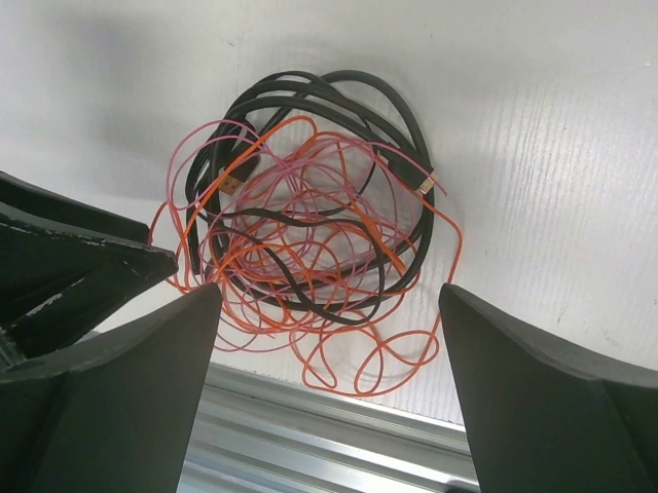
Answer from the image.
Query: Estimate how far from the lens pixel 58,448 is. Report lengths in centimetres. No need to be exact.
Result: 6 centimetres
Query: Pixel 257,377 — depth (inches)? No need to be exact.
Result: 12 inches
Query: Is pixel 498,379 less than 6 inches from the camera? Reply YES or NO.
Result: YES
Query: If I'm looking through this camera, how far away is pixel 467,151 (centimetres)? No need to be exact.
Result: 22 centimetres
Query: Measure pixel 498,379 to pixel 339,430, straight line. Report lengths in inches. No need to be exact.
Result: 9 inches
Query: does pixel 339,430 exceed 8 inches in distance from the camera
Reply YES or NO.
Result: YES
